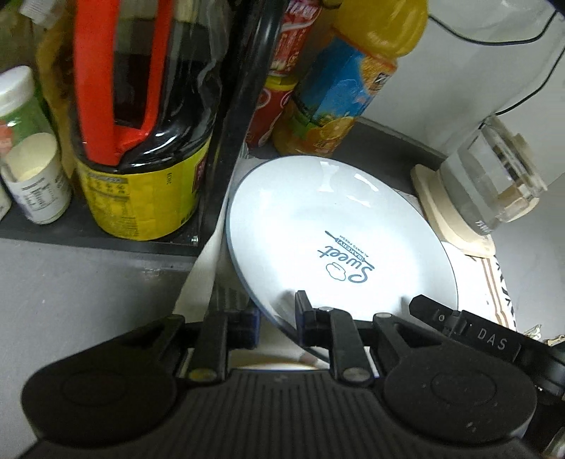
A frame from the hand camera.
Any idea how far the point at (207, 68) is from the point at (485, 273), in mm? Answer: 535 mm
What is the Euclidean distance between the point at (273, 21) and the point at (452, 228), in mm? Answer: 385 mm
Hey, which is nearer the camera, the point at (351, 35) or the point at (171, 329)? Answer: the point at (171, 329)
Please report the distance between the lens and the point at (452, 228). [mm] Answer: 342 mm
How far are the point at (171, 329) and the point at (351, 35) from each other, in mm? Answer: 249 mm
